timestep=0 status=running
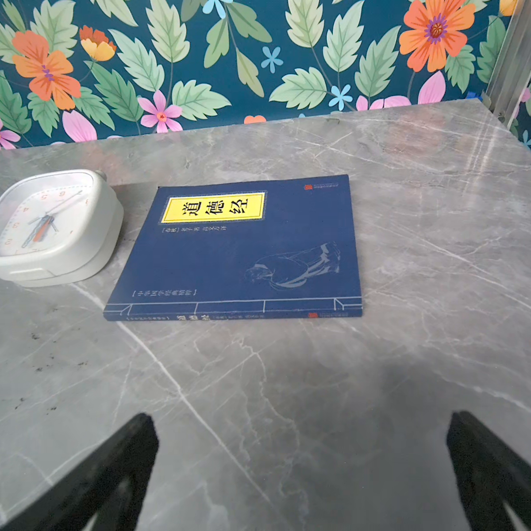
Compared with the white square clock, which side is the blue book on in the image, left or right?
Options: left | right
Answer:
right
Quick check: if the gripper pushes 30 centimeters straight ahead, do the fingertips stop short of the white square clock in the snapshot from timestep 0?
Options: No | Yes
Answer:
No
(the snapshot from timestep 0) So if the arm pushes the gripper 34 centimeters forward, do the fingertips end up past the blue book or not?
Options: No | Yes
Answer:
Yes
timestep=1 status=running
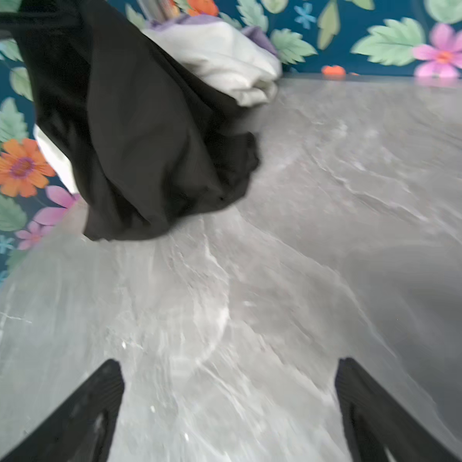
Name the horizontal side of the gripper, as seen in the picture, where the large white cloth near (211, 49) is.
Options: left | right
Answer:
left
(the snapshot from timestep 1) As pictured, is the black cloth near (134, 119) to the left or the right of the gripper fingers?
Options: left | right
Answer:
left
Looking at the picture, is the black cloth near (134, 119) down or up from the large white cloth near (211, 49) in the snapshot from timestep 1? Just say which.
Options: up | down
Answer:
down
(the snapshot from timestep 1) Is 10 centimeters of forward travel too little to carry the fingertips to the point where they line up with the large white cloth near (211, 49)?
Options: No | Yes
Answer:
Yes
